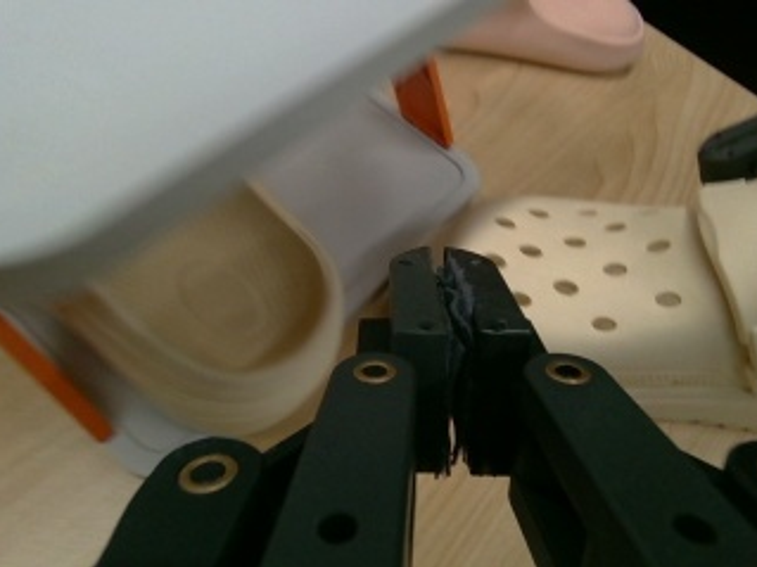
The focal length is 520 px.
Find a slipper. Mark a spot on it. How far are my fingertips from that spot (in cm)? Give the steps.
Where the fingertips would meet: at (433, 294), depth ~ 11.2 cm
Slipper: at (736, 333), depth ~ 20.4 cm
Forward = object depth - fingertip depth = 20.4 - 11.2 = 9.2 cm
Right of the fingertips ~ 12.9 cm
Down from the fingertips ~ 1.7 cm
Distance = sqrt(forward**2 + right**2 + down**2) = sqrt(9.2**2 + 12.9**2 + 1.7**2) = 15.9 cm
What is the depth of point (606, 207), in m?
0.24
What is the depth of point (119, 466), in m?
0.21
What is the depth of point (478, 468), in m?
0.09
